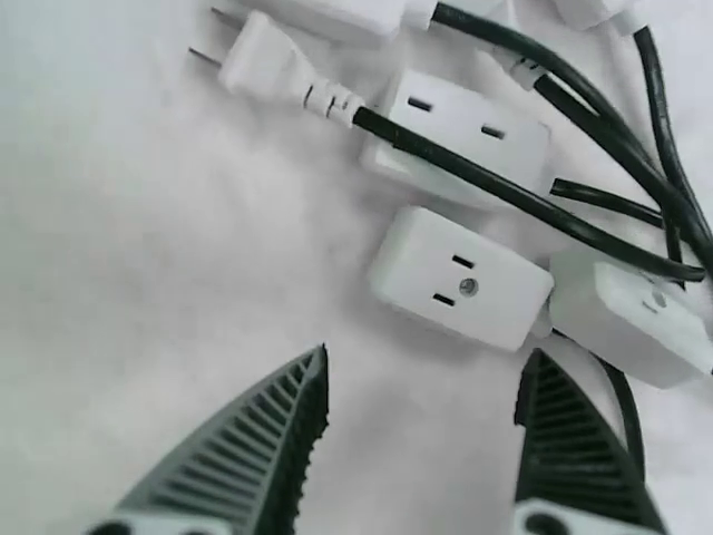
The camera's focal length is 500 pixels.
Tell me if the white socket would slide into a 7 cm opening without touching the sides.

yep

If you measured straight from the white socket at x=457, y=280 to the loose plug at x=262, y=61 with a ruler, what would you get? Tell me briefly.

They're about 8.5 cm apart.

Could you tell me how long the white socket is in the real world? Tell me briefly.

Best guess, 5.2 cm.

